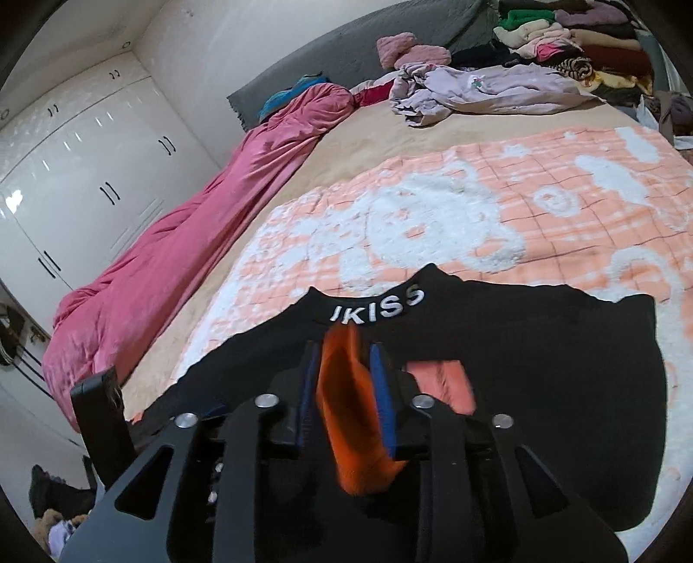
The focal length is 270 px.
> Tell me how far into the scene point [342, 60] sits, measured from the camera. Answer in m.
1.308 metres
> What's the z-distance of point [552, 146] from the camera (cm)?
29.3 centimetres
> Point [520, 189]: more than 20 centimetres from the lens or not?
yes
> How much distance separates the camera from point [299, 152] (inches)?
36.5 inches
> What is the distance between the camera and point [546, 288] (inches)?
6.6 inches
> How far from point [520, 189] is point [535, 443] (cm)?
29.5 centimetres
